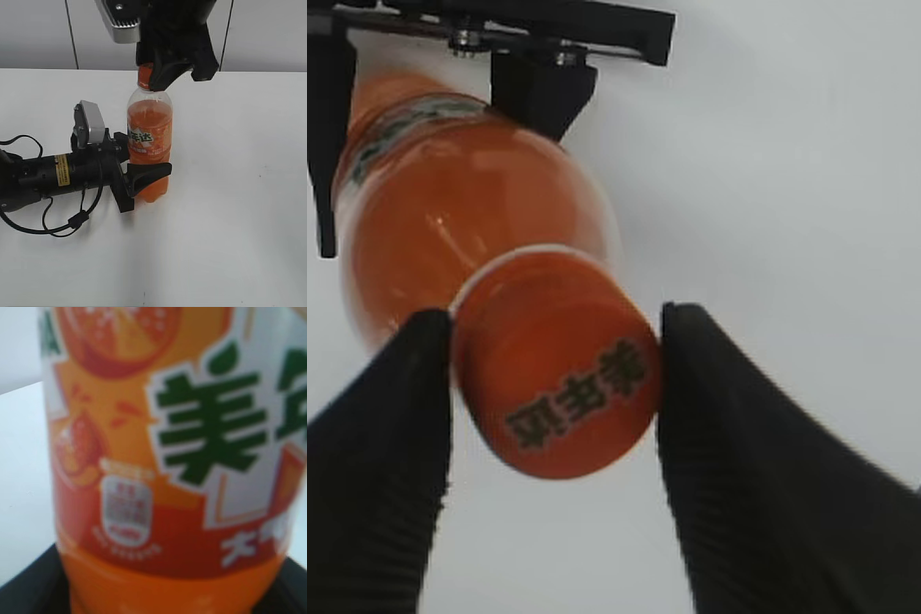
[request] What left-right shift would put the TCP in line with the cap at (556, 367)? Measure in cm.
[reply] 0.1 centimeters to the left
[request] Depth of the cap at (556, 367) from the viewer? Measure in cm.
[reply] 10.7 centimeters
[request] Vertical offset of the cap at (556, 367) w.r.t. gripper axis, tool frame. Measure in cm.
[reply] 0.9 centimeters up
